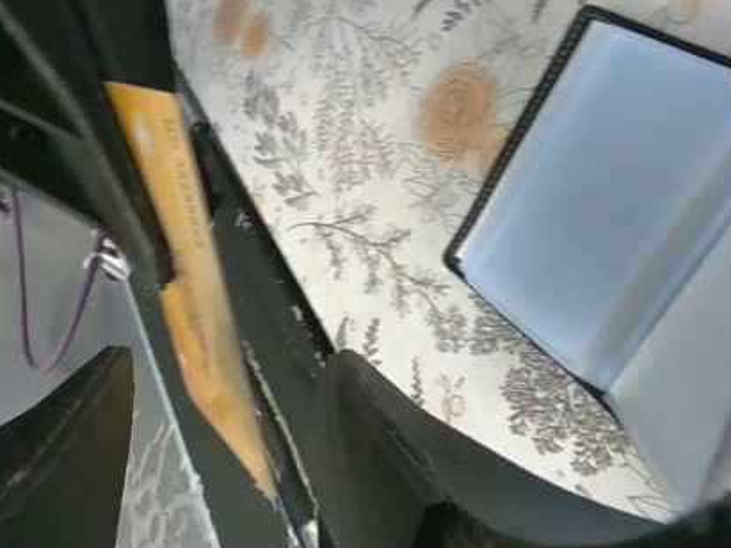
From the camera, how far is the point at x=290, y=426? 37.1 cm.
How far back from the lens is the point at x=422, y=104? 33.4 cm.
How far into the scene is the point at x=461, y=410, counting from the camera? 29.6 cm.
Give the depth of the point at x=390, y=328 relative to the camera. 32.9 cm.
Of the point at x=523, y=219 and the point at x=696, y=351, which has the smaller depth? The point at x=696, y=351.
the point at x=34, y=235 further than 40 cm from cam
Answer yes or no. Yes.
